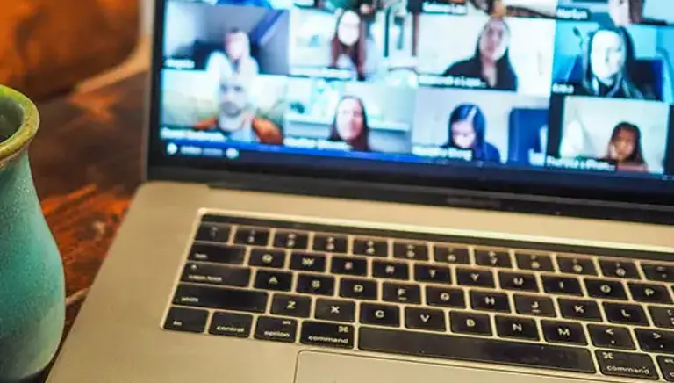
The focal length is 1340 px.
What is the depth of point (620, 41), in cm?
61.0
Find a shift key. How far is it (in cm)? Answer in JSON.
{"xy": [221, 298], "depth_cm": 56.6}
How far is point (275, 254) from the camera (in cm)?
59.3
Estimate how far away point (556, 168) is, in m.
0.624
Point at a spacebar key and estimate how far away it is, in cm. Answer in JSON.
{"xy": [476, 350], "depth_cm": 54.6}
